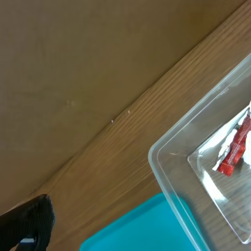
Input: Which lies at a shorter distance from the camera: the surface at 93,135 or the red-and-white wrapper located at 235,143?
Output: the red-and-white wrapper located at 235,143
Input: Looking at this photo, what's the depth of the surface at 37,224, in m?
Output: 0.090 m
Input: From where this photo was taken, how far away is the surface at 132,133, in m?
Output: 0.483 m
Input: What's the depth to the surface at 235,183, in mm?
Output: 326 mm
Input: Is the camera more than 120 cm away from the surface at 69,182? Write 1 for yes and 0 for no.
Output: 0
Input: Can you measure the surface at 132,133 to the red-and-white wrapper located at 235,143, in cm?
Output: 22.8 cm
